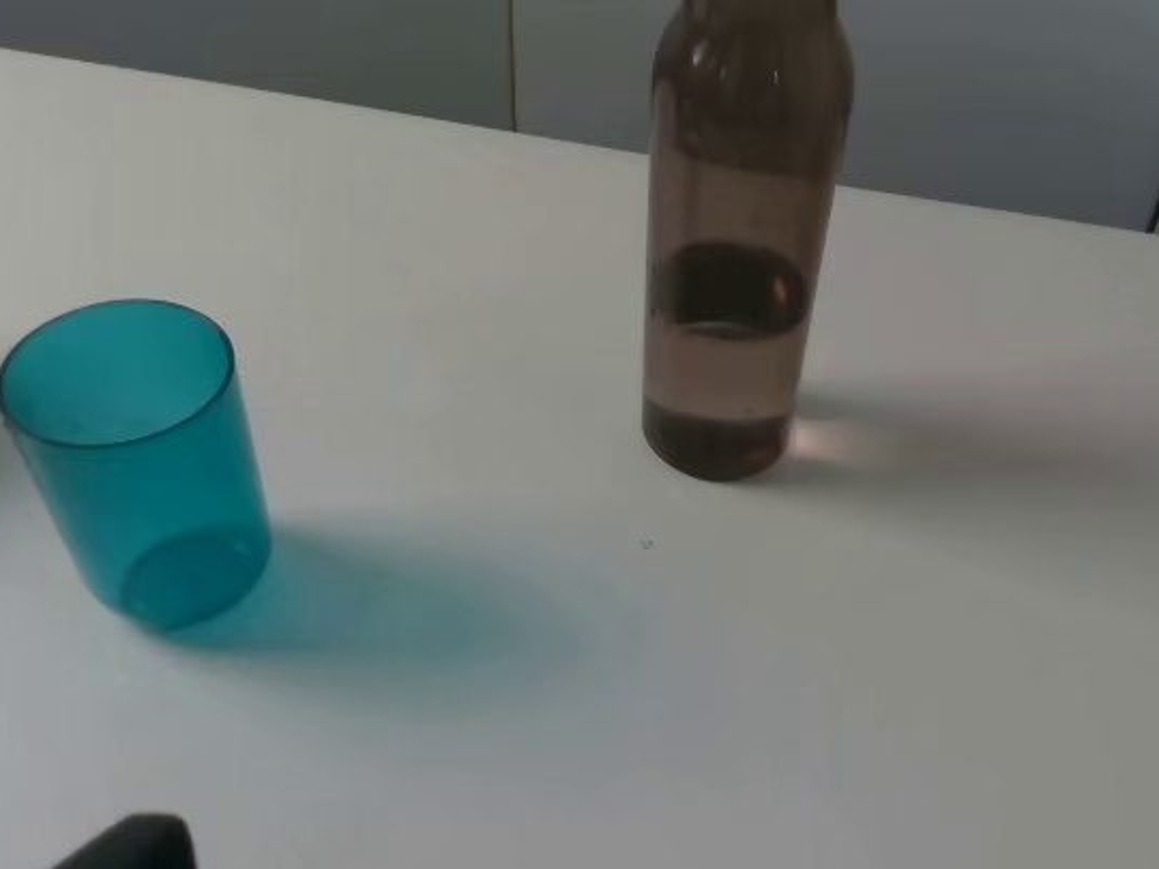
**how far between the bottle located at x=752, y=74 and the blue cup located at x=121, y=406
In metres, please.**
0.232m

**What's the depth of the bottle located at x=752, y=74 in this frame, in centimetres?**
39.2cm

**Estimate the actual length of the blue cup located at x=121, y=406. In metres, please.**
0.109m

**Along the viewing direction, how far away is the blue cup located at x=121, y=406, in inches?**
17.2in

